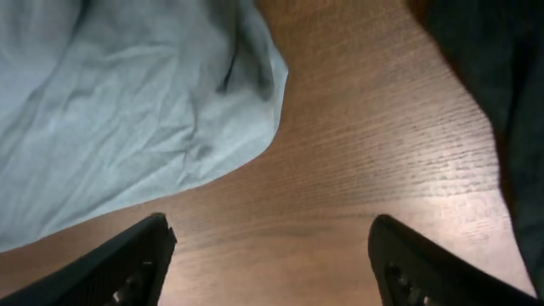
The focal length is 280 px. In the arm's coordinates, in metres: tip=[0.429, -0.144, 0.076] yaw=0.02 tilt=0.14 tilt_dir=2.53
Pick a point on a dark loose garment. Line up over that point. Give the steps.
Dark loose garment: pixel (492, 76)
Going straight down, the gripper lands at: (285, 161)
Offset right in the picture ≈ 0.100 m
Offset up in the picture ≈ 0.055 m
Picture right, in the arm's axes = (cos(yaw), sin(yaw)) = (cos(0.02), sin(0.02)) = (1.000, 0.020)
Picture up, in the arm's axes = (-sin(yaw), cos(yaw)) = (-0.020, 1.000)
Move = offset right × picture right + offset up × picture up = 0.100 × (1.000, 0.020) + 0.055 × (-0.020, 1.000) = (0.099, 0.057) m
Target = tip + move = (0.429, -0.144) + (0.099, 0.057) = (0.528, -0.087) m
Length of the move = √(0.099² + 0.057²) = 0.114 m
Lined up already (within 0.02 m)? 0.114 ≥ 0.02, so no
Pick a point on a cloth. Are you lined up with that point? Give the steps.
Cloth: pixel (127, 110)
Going straight down, the gripper lands at: (285, 161)
Offset right in the picture ≈ -0.099 m
Offset up in the picture ≈ 0.031 m
Picture right, in the arm's axes = (cos(yaw), sin(yaw)) = (cos(0.02), sin(0.02)) = (1.000, 0.020)
Picture up, in the arm's axes = (-sin(yaw), cos(yaw)) = (-0.020, 1.000)
Move = offset right × picture right + offset up × picture up = -0.099 × (1.000, 0.020) + 0.031 × (-0.020, 1.000) = (-0.100, 0.029) m
Target = tip + move = (0.429, -0.144) + (-0.100, 0.029) = (0.329, -0.115) m
Length of the move = √((-0.100)² + 0.029²) = 0.104 m
Lined up (within 0.02 m)? 0.104 ≥ 0.02, so no
